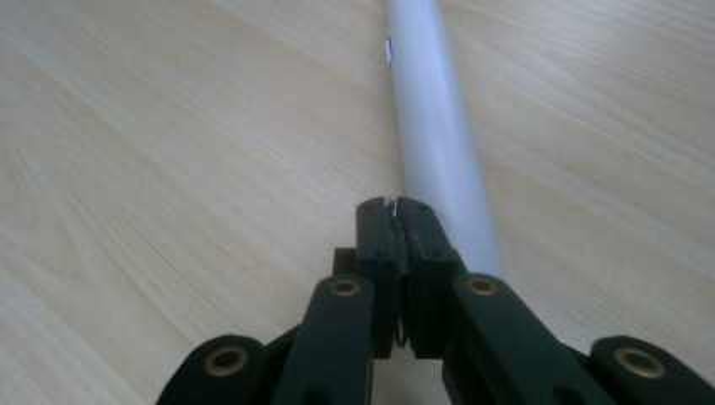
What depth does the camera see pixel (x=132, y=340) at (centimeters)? I'd say 12.0 cm.
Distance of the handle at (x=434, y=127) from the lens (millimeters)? 128 mm, roughly.
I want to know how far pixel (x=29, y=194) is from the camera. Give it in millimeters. About 146 mm.
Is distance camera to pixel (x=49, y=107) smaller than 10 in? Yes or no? Yes.
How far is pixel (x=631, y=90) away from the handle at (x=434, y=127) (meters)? I get 0.093 m.
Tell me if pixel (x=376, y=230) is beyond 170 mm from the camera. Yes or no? No.
